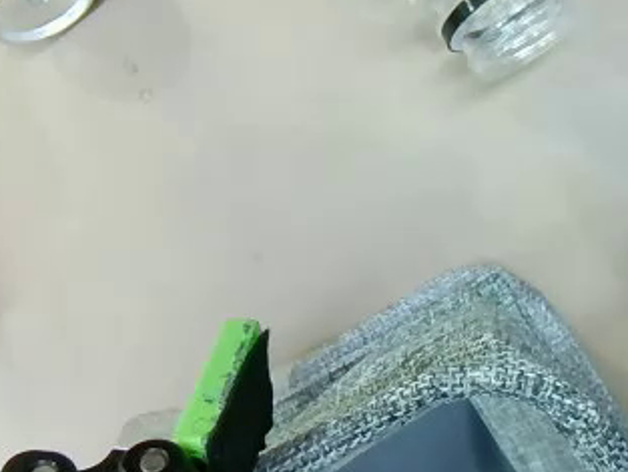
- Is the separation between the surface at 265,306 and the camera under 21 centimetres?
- no
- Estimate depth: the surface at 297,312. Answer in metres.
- 0.260 metres
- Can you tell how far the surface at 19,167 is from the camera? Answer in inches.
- 11.7 inches
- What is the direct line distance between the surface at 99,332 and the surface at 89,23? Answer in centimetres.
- 12.6 centimetres
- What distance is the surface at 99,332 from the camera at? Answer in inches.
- 11.2 inches
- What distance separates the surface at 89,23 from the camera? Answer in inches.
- 11.4 inches
